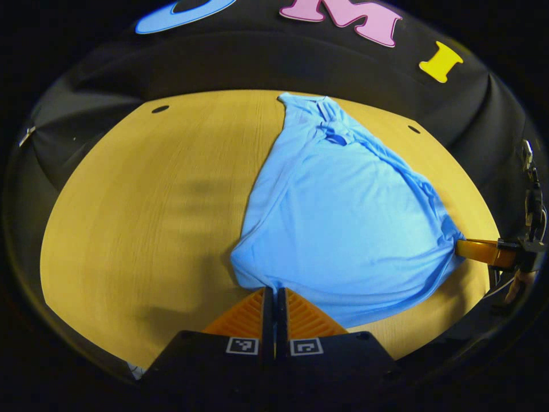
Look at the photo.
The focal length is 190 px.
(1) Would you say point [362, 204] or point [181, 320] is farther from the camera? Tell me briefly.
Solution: I'd go with point [362, 204].
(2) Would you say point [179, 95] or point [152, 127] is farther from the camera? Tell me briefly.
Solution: I'd go with point [179, 95].
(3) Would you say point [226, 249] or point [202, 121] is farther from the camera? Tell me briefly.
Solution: I'd go with point [202, 121].
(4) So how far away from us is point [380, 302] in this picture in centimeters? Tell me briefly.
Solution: Estimated at 13.8 centimeters.
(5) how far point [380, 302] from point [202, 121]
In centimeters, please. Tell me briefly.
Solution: approx 43.9 centimeters
